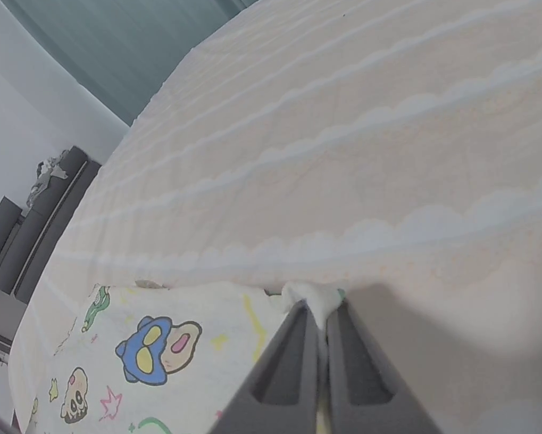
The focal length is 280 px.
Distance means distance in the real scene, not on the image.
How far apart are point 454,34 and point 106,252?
1.482ft

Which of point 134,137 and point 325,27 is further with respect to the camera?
point 134,137

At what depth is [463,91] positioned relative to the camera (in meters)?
0.117

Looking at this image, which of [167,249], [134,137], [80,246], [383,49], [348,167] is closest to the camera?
[348,167]

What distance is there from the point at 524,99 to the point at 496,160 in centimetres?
4.0

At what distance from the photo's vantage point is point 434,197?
107 millimetres

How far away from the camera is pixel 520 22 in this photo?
10.2 cm

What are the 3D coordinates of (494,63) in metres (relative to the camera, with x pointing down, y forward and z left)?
(-0.083, 0.109, -0.127)

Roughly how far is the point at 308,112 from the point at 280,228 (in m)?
0.103

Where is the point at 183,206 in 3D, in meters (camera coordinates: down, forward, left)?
(-0.008, 0.268, 0.085)

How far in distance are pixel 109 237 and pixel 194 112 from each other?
0.237m

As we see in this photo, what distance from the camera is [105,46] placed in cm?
158.4

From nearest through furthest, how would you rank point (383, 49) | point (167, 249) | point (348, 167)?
point (348, 167), point (383, 49), point (167, 249)

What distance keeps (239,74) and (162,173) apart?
0.191 m

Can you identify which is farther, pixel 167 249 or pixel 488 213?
pixel 167 249

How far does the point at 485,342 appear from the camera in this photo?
73mm

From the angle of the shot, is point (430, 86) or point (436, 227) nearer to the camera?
point (436, 227)

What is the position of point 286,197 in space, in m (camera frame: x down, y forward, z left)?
(-0.012, 0.174, -0.010)

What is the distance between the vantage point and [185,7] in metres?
1.256

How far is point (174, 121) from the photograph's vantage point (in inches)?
19.59

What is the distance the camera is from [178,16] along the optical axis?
4.305 feet

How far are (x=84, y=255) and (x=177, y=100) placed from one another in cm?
38.9

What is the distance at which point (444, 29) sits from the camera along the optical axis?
0.485 ft
